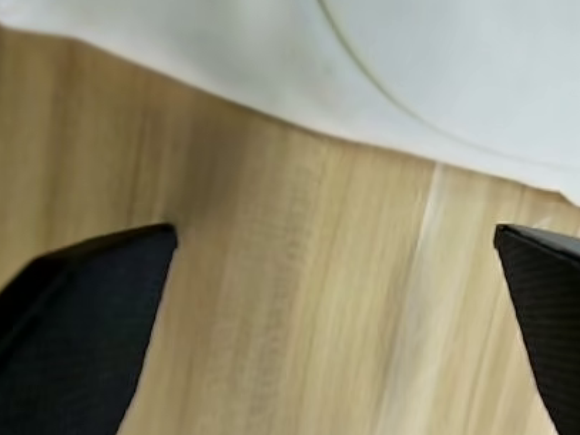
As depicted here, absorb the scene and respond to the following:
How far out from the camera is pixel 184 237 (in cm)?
11.0

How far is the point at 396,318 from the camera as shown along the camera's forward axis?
0.150 m

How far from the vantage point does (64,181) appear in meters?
0.094

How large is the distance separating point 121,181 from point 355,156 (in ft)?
0.208

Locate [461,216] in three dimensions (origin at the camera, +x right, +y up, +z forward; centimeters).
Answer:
(6.0, 0.1, 15.1)

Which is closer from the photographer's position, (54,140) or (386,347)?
(54,140)

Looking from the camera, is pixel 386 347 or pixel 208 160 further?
pixel 386 347

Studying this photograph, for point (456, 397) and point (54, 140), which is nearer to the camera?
point (54, 140)

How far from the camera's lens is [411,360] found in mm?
158

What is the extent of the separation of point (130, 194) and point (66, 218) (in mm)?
14

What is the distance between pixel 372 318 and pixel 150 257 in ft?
0.277

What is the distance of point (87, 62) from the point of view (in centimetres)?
8.9

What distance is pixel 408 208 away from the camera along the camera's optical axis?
139 mm

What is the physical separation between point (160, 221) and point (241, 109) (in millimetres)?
34

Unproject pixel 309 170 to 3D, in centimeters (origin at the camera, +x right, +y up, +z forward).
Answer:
(0.6, 1.3, 11.9)

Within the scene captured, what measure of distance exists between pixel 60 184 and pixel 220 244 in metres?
0.040

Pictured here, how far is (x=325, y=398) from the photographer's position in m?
0.145

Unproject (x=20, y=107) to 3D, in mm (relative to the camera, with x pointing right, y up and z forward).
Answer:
(-54, 22, 86)

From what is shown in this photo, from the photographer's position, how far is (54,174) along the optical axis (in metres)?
0.092

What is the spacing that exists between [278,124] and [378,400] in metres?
0.105

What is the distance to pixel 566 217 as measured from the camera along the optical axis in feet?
0.568
